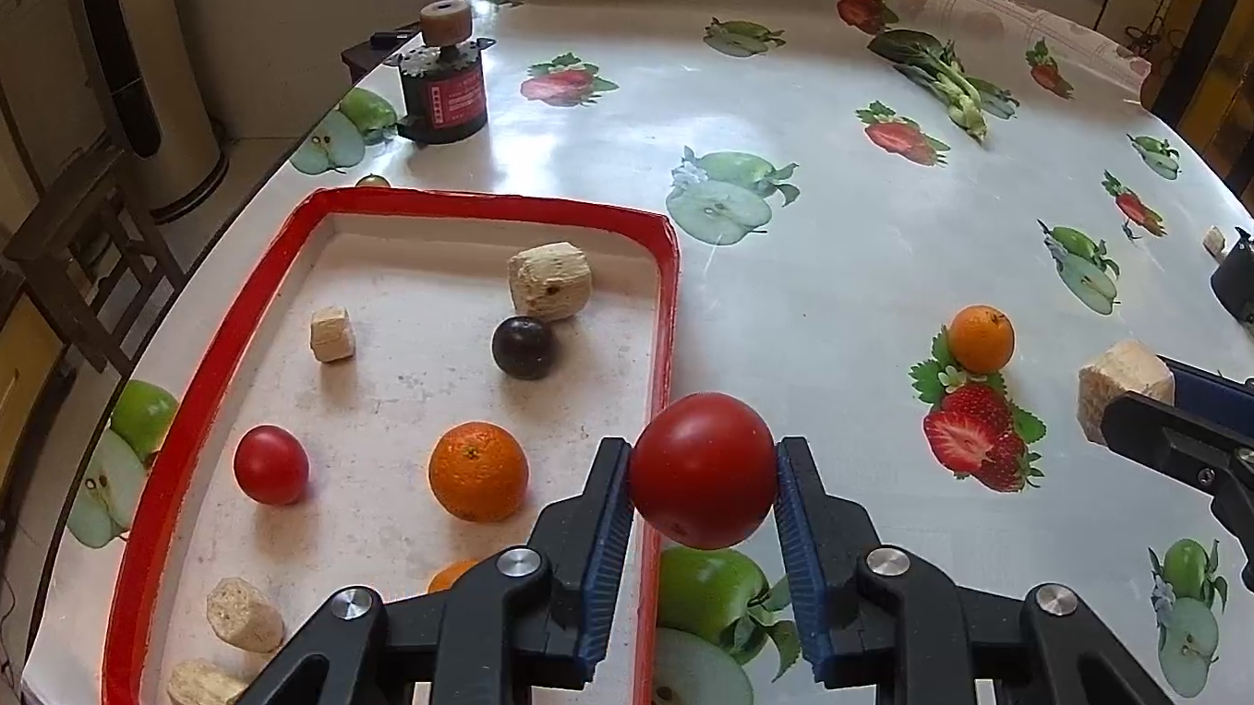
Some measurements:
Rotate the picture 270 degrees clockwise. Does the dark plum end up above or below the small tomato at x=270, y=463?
Above.

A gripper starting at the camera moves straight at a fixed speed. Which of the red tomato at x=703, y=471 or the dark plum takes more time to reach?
The dark plum.

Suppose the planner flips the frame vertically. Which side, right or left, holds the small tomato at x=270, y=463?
Left.

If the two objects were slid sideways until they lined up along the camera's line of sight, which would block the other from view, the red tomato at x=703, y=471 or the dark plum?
The red tomato.

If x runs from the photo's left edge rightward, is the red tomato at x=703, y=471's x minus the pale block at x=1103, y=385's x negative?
Yes.

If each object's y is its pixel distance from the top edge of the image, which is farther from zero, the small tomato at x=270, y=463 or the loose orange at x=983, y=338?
The small tomato.

